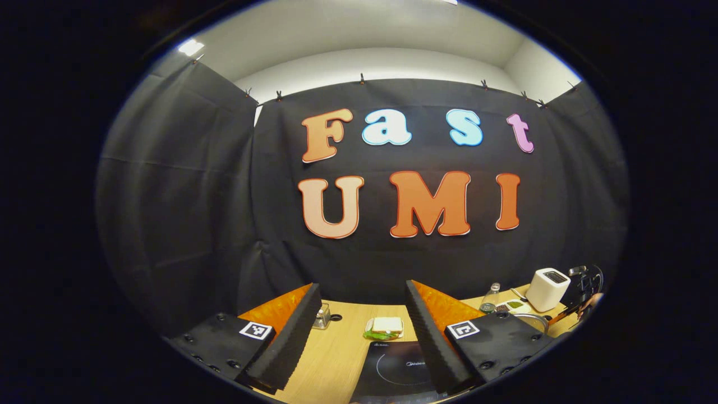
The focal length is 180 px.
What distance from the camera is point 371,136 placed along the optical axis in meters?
0.722

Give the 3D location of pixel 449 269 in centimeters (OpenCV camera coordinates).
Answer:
(39.7, 32.6, 66.1)

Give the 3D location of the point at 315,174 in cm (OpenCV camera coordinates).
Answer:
(-19.2, -14.7, 78.0)

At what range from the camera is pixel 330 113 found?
2.520 feet

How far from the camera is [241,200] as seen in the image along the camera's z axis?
76.7 centimetres

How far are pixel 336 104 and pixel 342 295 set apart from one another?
1069mm

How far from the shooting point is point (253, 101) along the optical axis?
2.673 feet

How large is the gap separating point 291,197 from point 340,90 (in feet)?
2.245

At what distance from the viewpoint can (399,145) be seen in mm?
701

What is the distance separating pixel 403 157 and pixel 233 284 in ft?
3.283

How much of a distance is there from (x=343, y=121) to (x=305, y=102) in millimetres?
289

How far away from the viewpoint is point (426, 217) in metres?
0.676

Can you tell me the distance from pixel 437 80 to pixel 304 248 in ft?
3.941

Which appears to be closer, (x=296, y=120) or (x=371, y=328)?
(x=371, y=328)

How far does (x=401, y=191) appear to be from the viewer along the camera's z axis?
69.7cm

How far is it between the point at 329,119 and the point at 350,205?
478 mm

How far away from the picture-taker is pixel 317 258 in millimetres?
796

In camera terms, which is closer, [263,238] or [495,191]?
[495,191]

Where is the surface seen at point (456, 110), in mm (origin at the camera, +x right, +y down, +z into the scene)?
(458, -492, 641)

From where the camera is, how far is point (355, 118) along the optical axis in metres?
0.745

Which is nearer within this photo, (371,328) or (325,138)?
(371,328)
